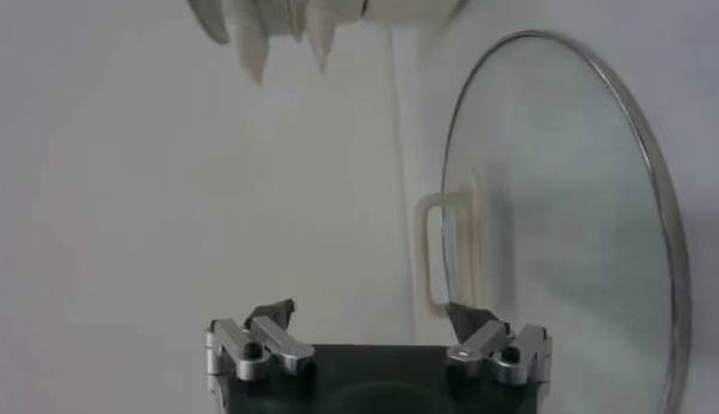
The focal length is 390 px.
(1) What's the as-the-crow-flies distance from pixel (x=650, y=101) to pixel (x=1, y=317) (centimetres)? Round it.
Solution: 87cm
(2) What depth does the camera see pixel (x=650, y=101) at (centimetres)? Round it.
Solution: 17cm
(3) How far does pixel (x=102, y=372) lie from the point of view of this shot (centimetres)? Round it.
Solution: 63cm
